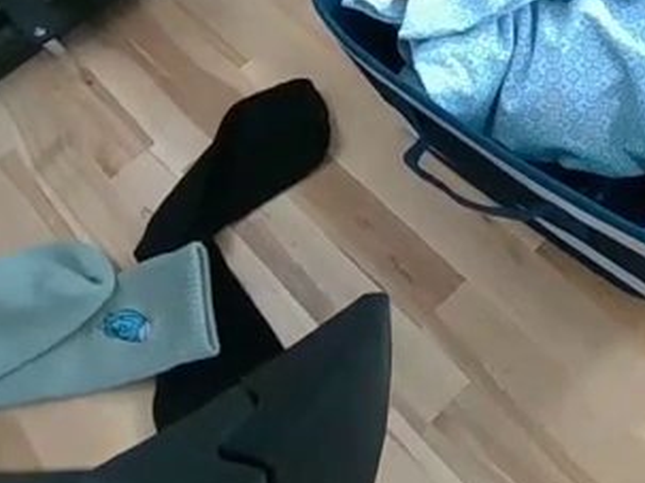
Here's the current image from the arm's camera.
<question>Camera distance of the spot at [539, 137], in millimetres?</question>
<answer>372 mm</answer>
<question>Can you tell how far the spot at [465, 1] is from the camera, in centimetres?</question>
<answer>37.3 cm</answer>
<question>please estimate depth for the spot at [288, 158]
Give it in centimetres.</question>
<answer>53.2 cm</answer>
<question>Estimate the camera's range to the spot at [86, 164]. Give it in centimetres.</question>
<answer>60.5 cm</answer>
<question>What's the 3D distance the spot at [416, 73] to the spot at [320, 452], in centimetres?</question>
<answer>34.1 cm</answer>
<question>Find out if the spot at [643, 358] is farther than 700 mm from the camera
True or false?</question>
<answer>false</answer>
